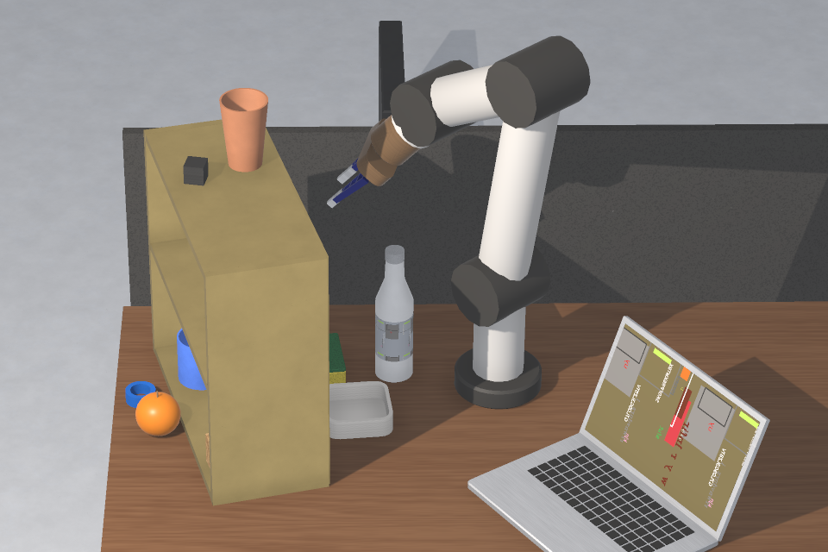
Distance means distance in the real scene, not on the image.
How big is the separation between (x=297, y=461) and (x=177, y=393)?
1.017ft

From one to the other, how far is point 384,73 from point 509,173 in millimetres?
1925

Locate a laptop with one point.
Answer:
(636, 461)

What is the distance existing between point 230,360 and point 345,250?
0.918 meters

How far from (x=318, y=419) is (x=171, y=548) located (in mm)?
291

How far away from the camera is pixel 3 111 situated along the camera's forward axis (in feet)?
22.944

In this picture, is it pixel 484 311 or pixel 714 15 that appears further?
pixel 714 15

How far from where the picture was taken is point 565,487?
471.6cm

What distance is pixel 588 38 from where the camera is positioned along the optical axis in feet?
23.960

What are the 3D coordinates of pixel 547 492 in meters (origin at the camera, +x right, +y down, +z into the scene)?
(0.201, 0.326, 4.709)

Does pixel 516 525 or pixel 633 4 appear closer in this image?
pixel 516 525

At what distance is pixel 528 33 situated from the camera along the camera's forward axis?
24.020 ft

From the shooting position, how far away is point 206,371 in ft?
15.149

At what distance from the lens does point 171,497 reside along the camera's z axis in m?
4.709

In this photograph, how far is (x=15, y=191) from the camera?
6.711 meters

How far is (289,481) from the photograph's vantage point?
4708 mm

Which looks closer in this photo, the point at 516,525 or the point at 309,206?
the point at 516,525

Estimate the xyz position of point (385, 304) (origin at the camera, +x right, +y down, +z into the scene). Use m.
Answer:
(-0.045, 0.045, 4.892)
